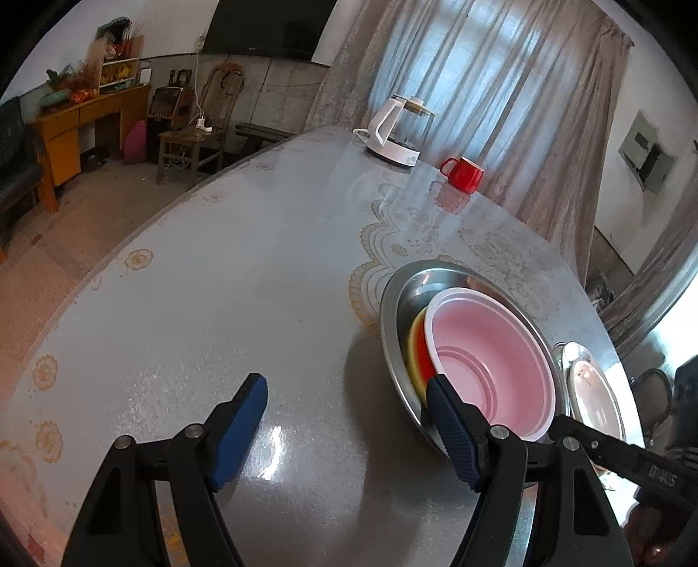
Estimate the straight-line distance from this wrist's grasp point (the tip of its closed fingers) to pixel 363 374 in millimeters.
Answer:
53

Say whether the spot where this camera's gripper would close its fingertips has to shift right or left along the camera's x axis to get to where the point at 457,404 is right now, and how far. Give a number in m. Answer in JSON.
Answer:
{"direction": "right", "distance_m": 0.041}

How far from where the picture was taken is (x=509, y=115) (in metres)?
1.23

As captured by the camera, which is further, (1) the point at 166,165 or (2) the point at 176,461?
(1) the point at 166,165

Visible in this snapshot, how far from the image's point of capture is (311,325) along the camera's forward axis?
0.635 ft

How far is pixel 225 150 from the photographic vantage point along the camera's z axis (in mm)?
1853

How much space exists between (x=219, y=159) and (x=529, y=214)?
248.7 centimetres

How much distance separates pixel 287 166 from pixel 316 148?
156mm

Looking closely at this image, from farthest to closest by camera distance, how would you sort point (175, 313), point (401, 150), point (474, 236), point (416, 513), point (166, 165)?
1. point (166, 165)
2. point (401, 150)
3. point (474, 236)
4. point (175, 313)
5. point (416, 513)

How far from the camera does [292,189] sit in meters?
0.32

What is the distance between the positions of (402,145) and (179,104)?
2.24m

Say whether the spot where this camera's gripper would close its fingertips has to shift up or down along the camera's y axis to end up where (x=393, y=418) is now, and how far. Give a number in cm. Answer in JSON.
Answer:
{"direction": "down", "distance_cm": 4.1}

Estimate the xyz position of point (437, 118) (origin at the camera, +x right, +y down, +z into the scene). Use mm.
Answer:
(610, -1260, 1423)

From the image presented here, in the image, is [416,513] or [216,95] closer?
[416,513]

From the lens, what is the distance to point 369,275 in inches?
10.03

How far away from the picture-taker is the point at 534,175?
4.577 feet

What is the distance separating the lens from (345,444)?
143 millimetres

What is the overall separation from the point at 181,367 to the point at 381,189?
0.41 meters

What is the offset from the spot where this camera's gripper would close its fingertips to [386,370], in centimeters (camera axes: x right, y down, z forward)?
(2.8, 1.4, 5.9)

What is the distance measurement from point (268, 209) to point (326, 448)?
0.24 m

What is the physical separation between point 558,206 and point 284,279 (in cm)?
206.7

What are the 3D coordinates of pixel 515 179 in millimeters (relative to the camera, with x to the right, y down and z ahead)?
(1199, -890, 1478)

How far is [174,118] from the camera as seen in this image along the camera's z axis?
1.49 m

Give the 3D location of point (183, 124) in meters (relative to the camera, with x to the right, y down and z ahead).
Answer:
(-1.372, -1.507, 1.553)

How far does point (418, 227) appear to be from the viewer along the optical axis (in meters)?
0.38

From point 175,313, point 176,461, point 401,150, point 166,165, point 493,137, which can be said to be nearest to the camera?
point 176,461

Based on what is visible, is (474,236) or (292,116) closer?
(474,236)
